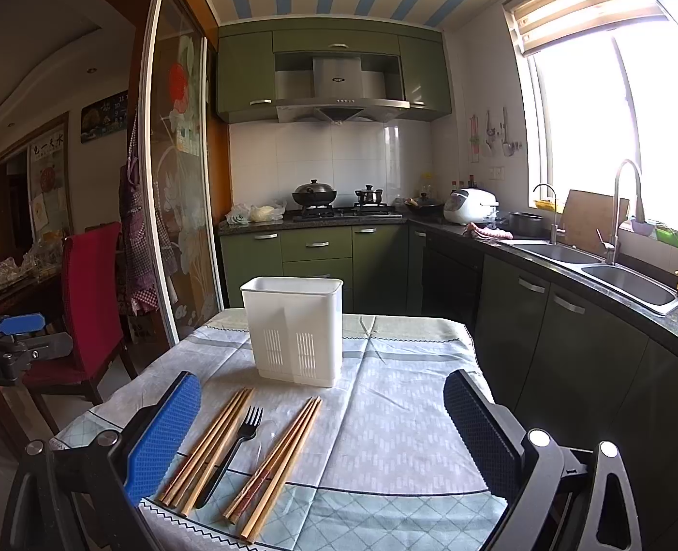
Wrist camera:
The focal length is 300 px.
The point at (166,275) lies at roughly 107.4 cm from the camera.
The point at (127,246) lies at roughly 114.1 cm from the camera.
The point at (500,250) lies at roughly 103.0 cm from the camera.
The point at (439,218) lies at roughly 189.5 cm from the camera.
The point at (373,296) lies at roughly 213.5 cm from the camera.
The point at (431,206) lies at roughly 205.3 cm from the camera.
